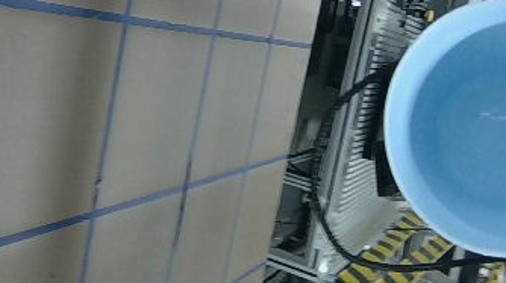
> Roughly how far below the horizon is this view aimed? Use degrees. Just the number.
20
